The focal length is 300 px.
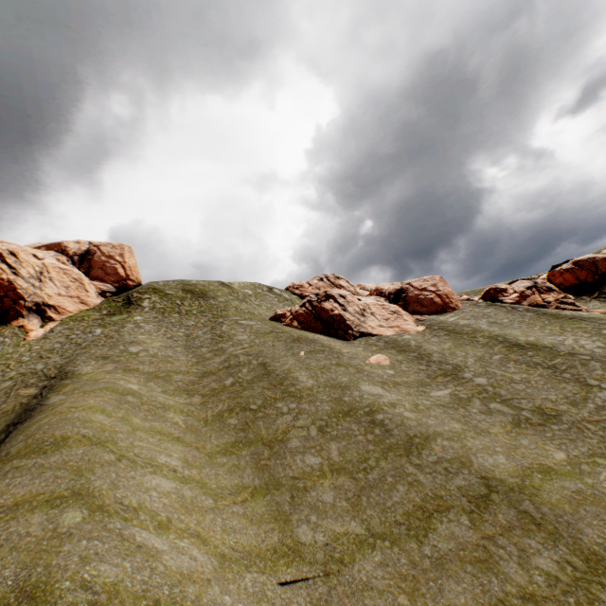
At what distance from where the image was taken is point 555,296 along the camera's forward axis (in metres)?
37.1

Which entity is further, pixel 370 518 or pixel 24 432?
pixel 24 432

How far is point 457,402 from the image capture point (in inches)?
811

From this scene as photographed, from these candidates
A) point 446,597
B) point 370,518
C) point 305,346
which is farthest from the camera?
point 305,346

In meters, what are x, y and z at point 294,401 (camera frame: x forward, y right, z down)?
(19.89, -0.59, 6.50)

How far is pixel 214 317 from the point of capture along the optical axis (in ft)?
129

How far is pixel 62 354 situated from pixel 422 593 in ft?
104

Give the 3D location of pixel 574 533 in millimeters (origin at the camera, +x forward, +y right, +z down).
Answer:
(11203, 10030, 8525)

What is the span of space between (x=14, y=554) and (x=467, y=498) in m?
15.2

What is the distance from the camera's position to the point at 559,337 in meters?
27.0

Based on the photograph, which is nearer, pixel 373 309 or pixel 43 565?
pixel 43 565

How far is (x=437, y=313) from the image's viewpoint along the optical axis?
38.9m

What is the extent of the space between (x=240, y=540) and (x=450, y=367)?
2041cm

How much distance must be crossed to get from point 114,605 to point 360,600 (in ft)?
23.0

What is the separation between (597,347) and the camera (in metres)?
24.3

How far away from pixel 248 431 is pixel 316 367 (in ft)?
28.0

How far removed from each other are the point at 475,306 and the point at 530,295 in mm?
10322

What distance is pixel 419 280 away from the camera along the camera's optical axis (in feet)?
143

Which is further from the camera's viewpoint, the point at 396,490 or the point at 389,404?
the point at 389,404

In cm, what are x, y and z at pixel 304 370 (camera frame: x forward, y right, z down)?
(2412, 11, 539)

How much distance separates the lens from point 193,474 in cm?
1351

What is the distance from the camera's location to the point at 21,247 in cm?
3775

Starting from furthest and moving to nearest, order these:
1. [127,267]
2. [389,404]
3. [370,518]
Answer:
[127,267]
[389,404]
[370,518]
